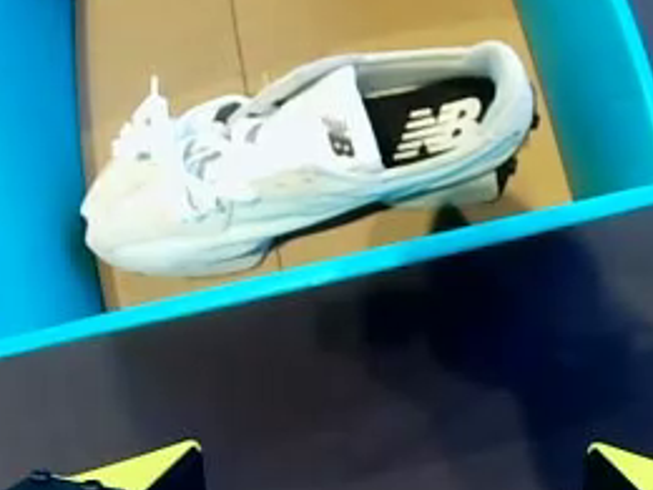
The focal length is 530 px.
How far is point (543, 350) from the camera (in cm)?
36.3
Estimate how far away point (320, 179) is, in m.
0.253
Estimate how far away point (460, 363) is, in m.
0.362
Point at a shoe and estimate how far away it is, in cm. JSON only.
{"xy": [357, 134], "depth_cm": 25.1}
